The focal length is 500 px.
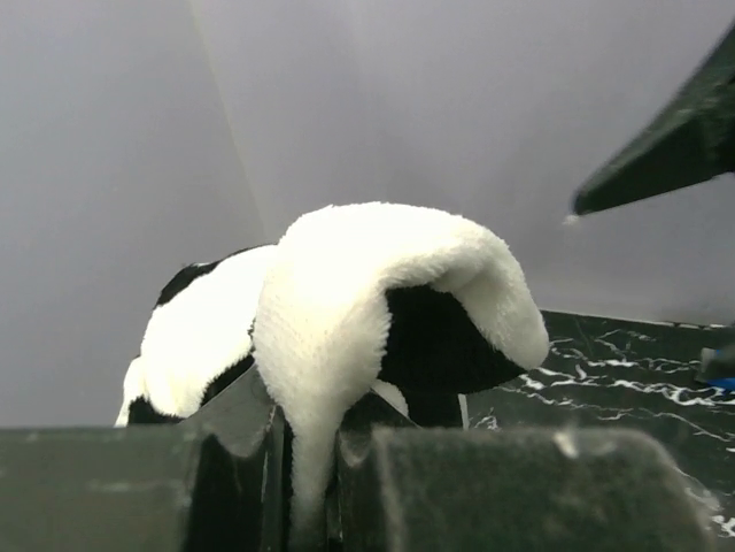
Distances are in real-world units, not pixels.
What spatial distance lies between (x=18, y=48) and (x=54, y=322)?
28.5 centimetres

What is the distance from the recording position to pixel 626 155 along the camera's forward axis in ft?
0.73

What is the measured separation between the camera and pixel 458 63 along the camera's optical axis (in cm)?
61.6

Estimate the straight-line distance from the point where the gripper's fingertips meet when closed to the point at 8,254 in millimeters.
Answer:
470

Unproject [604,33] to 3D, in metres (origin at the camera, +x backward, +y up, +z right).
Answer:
(-0.554, 0.256, 0.249)

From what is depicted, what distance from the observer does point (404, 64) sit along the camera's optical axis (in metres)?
0.64

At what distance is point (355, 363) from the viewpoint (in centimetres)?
7.9

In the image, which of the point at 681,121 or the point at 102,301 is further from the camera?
the point at 102,301

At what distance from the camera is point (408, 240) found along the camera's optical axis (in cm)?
8.4

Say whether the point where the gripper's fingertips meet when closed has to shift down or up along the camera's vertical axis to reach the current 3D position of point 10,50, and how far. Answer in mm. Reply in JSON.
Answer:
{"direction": "up", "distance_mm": 240}

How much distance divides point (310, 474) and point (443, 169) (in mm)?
677

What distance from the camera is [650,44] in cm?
55.0

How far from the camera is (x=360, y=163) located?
2.474 ft

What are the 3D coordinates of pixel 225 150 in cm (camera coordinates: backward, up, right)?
(-78.3, 20.3, -23.0)

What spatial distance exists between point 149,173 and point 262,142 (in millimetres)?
207

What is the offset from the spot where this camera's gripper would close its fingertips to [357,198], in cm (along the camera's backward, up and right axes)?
(-65.3, 14.3, 0.1)

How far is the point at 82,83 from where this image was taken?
523 mm

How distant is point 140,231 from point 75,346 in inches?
6.68

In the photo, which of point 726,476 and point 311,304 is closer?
point 311,304

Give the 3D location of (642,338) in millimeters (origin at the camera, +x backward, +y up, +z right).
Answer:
(-731, -88, 380)

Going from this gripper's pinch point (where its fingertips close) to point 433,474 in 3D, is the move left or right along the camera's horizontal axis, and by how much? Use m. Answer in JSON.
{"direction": "right", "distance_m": 0.023}

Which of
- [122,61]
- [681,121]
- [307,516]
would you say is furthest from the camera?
[122,61]

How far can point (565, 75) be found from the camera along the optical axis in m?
0.59

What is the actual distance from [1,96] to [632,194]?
21.06 inches

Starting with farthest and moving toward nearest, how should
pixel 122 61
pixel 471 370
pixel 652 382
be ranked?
pixel 652 382 > pixel 122 61 > pixel 471 370

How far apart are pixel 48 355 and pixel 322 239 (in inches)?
22.18

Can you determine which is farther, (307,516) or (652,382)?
(652,382)
